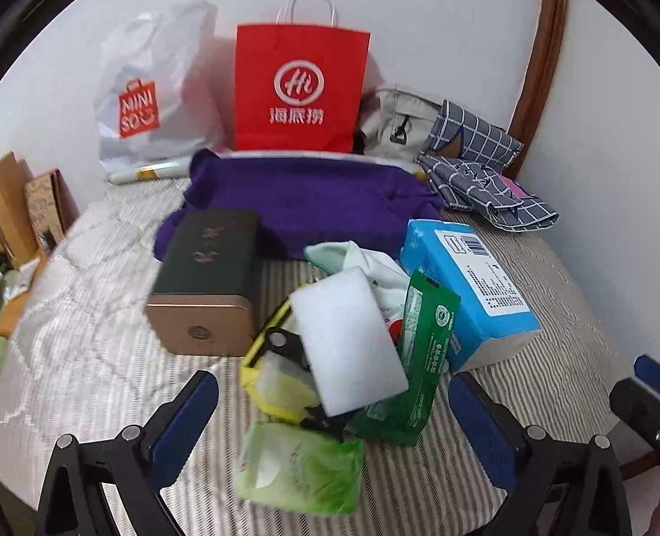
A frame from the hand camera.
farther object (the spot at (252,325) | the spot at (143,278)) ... spot at (143,278)
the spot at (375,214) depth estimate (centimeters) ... 38.5
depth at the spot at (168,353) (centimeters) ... 19.8
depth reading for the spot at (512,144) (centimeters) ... 49.0
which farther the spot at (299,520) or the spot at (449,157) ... spot at (449,157)
